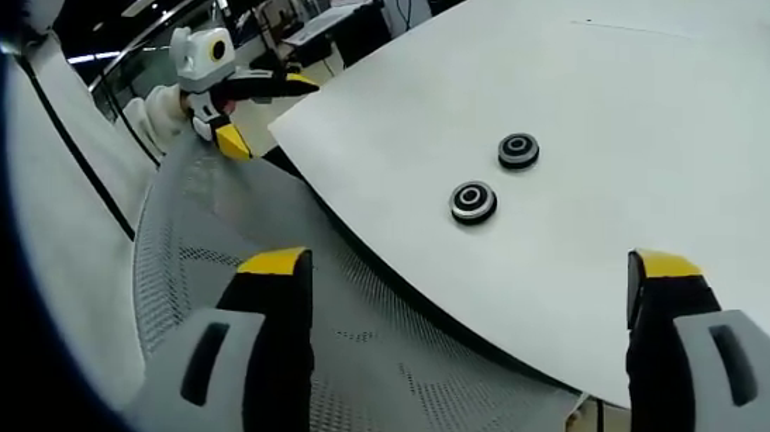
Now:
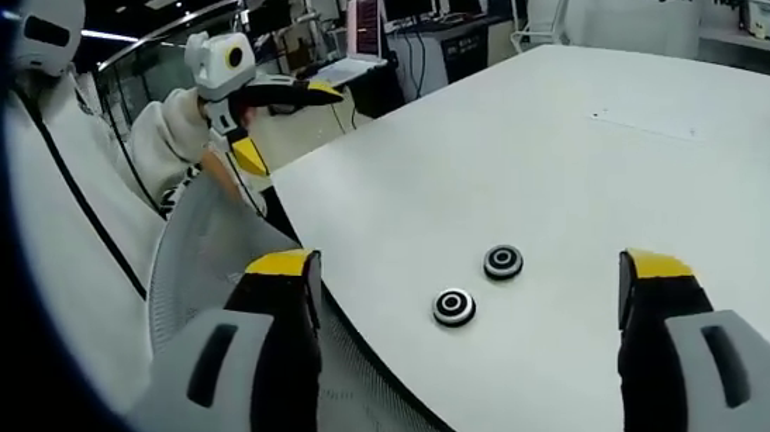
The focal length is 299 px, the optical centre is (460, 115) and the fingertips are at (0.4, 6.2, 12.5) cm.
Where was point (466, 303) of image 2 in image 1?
[486, 195]
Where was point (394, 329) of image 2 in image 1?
[410, 238]
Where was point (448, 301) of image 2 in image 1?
[466, 195]
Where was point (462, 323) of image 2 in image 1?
[483, 218]
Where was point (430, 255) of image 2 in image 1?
[439, 157]
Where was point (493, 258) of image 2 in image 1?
[507, 146]
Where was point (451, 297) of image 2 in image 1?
[469, 190]
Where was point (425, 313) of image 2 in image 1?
[442, 211]
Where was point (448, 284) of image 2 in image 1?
[464, 180]
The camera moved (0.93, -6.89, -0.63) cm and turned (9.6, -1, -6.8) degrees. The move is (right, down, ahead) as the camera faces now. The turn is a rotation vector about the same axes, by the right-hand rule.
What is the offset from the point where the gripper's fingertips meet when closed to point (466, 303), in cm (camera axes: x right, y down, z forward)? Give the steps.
In image 1: (486, 195)
Lens distortion: too large to triangulate
Depth ≈ 25.6 cm
Right of the camera ≈ 0.6 cm
Down from the camera ≈ 18.7 cm
Offset = (right, down, depth) − fingertips = (0.6, 18.7, 25.6) − (0.4, 6.2, 12.5) = (0.2, 12.5, 13.1) cm
If I closed now, would that point be between the fingertips? no
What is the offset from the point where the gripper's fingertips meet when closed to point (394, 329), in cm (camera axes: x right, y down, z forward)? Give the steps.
In image 1: (410, 238)
Lens distortion: too large to triangulate
Depth ≈ 24.7 cm
Right of the camera ≈ -6.9 cm
Down from the camera ≈ 22.3 cm
Offset = (right, down, depth) − fingertips = (-6.9, 22.3, 24.7) − (0.4, 6.2, 12.5) = (-7.3, 16.1, 12.2) cm
If I closed now, would that point be between the fingertips? no
